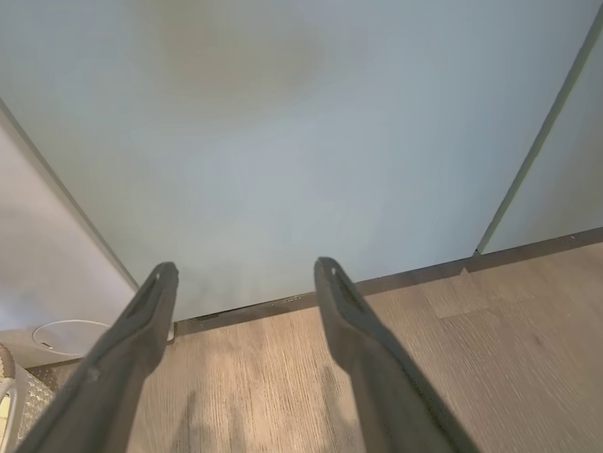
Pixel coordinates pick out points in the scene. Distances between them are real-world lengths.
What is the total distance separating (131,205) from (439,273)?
487 millimetres

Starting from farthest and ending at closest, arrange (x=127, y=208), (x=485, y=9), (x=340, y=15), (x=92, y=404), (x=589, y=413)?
(x=589, y=413) → (x=127, y=208) → (x=485, y=9) → (x=340, y=15) → (x=92, y=404)

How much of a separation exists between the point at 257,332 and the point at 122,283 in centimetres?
22.9

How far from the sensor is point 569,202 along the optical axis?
45.0 cm

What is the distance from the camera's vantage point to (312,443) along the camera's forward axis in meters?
0.409

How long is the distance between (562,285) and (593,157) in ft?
0.814

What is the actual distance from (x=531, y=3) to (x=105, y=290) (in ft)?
1.434

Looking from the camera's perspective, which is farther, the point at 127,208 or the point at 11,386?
the point at 11,386

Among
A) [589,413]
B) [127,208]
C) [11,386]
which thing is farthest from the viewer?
[589,413]

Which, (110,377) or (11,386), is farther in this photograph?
(11,386)

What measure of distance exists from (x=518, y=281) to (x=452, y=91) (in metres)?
0.411

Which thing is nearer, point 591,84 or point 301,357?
point 591,84

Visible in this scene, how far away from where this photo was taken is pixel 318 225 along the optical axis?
1.136 feet

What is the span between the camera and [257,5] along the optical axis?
183 mm

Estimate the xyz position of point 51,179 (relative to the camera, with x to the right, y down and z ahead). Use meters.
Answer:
(-0.188, -0.036, 0.223)

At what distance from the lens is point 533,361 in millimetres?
482

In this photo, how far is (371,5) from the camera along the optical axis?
0.204m

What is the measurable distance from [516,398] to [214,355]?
0.399m

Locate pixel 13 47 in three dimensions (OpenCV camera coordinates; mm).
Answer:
(-158, -100, 155)

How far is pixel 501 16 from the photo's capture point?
23.6cm

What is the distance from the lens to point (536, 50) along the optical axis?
266 millimetres

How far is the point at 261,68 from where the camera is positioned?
21.0cm

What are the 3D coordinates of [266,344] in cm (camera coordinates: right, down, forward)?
(-5.1, 17.4, 48.5)
